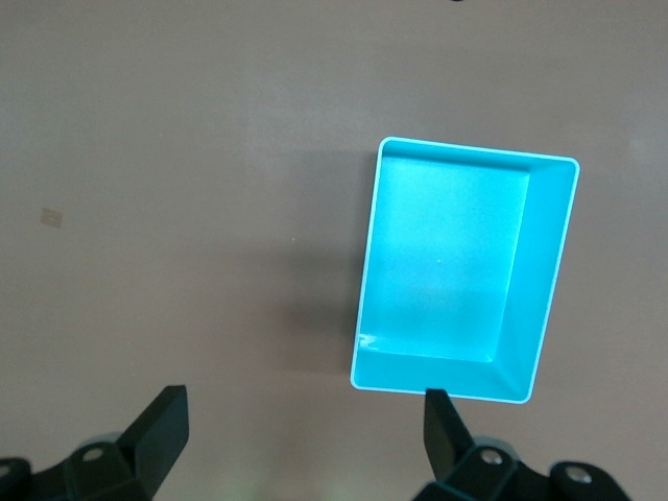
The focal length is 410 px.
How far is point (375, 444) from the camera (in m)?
0.653
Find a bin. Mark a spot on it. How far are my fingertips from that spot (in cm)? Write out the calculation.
Where the fingertips would meet: at (309, 399), depth ≈ 16.4 cm
Bin: at (543, 271), depth ≈ 51.8 cm
Ahead = object depth − fingertip depth = 51.8 − 16.4 = 35.4 cm
Right of the fingertips ≈ 27.7 cm
Down from the fingertips ≈ -3.4 cm
Straight-line distance = √(ahead² + right² + down²) = √(35.4² + 27.7² + (-3.4)²) = 45.1 cm
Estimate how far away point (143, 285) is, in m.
0.601
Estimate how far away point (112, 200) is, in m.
0.578
